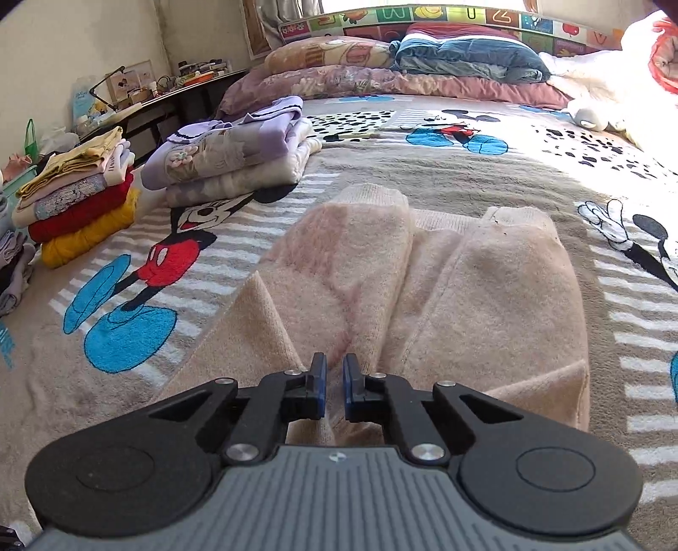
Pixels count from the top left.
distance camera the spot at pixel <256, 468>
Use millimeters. I'd say 53 millimeters.
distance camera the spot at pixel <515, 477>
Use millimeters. I'd say 45 millimeters.
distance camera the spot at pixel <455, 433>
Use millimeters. I'd say 69 millimeters.
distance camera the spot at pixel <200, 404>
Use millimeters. I'd say 73 millimeters.
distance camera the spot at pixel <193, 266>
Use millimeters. I'd say 288 millimeters.
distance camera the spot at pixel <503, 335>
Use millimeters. I'd say 157 millimeters.
